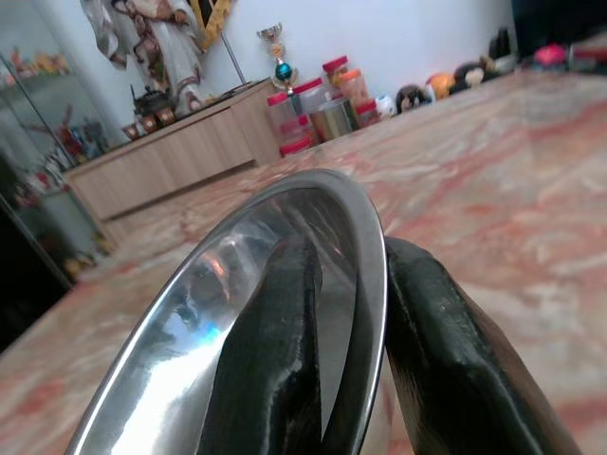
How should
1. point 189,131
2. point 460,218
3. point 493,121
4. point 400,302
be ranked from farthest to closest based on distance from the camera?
point 189,131
point 493,121
point 460,218
point 400,302

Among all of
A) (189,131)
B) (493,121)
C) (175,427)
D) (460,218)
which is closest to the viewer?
(175,427)

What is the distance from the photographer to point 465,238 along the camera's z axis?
1.072 ft

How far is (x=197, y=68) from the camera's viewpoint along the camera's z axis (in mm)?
1342

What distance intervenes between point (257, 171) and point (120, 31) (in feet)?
2.609

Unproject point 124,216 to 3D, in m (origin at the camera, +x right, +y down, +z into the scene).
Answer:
(-0.562, -0.016, 1.207)

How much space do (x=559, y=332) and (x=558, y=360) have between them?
0.83 inches

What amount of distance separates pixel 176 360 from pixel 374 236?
0.465ft

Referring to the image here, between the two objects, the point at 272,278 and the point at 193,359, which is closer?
the point at 272,278

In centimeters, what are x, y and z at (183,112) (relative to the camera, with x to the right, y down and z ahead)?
(-41.3, -37.8, 132.7)

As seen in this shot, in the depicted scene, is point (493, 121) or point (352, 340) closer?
point (352, 340)

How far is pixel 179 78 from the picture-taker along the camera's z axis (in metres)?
1.297

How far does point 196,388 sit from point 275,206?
95mm

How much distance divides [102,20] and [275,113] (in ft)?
2.062

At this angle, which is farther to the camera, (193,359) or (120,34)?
(120,34)

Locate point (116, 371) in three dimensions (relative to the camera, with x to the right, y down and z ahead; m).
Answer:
(-0.090, 0.072, 0.184)

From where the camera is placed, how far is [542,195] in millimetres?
338

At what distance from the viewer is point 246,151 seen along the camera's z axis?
1.077 meters

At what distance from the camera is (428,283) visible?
7.2cm

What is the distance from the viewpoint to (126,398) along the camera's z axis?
17.5 cm

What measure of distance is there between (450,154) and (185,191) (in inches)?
32.81

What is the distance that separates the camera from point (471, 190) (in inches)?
15.96

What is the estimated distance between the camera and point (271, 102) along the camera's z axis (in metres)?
1.266
